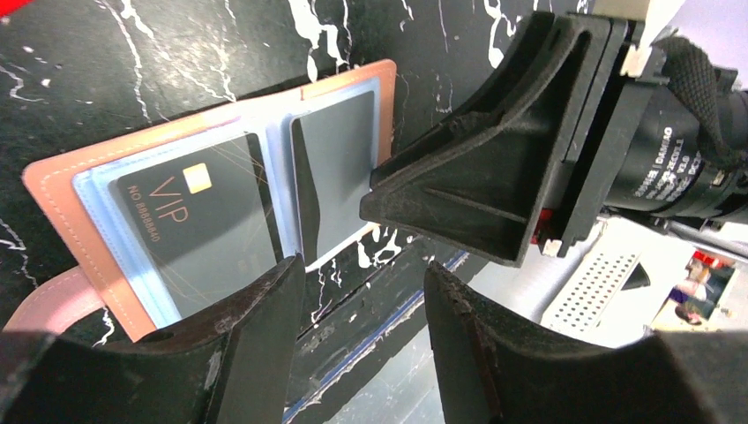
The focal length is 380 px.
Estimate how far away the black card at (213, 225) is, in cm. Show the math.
True size ≈ 5.3 cm
Edges: (146, 248), (271, 206)
Size in pixels = √((271 - 146)² + (248 - 206)²) = 132 px
Distance = focal length × true size / size in pixels = 380 × 5.3 / 132 = 15.3 cm
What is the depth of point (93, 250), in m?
0.14
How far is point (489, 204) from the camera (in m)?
0.17
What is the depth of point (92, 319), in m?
0.15
